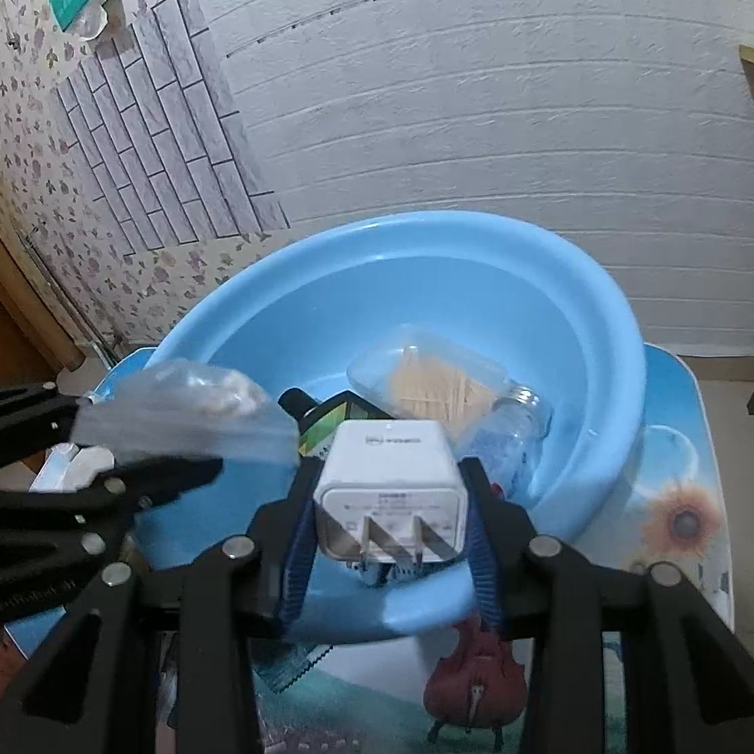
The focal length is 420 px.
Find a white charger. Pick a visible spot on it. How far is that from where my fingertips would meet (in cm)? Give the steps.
Where the fingertips would meet: at (395, 473), depth ≈ 12.9 cm
White charger: at (390, 496), depth ≈ 9.8 cm
Forward = object depth − fingertip depth = 9.8 − 12.9 = -3.1 cm
Right of the fingertips ≈ -0.1 cm
Down from the fingertips ≈ -0.3 cm
Total distance = √(forward² + right² + down²) = √((-3.1)² + (-0.1)² + (-0.3)²) = 3.1 cm
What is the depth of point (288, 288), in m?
0.281
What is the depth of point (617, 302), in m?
0.156
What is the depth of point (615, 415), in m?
0.121
